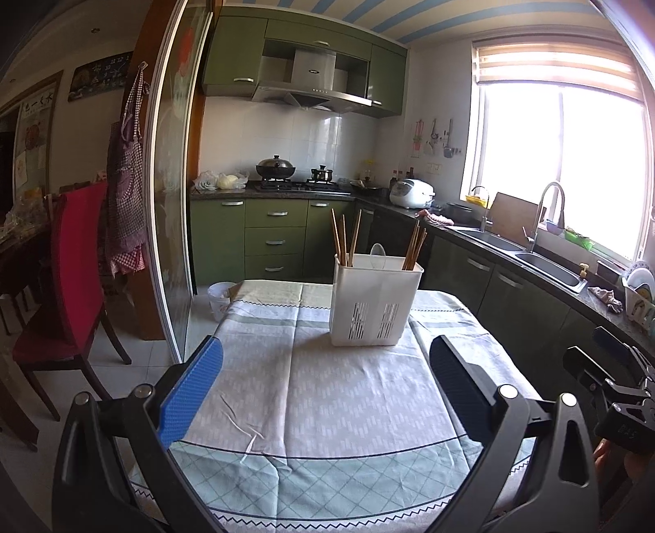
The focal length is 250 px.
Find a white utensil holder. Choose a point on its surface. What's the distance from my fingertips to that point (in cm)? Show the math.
Where the fingertips would meet: pixel (324, 334), depth ≈ 13.1 cm
White utensil holder: pixel (375, 303), depth ≈ 40.2 cm
Ahead = object depth − fingertip depth = 40.2 − 13.1 = 27.1 cm
Right of the fingertips ≈ 8.2 cm
Down from the fingertips ≈ 2.1 cm
Distance = √(ahead² + right² + down²) = √(27.1² + 8.2² + 2.1²) = 28.4 cm
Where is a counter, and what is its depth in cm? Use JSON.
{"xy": [440, 232], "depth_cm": 118.5}
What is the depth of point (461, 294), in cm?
108.4
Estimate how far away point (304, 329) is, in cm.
47.4
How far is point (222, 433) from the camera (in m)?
0.24
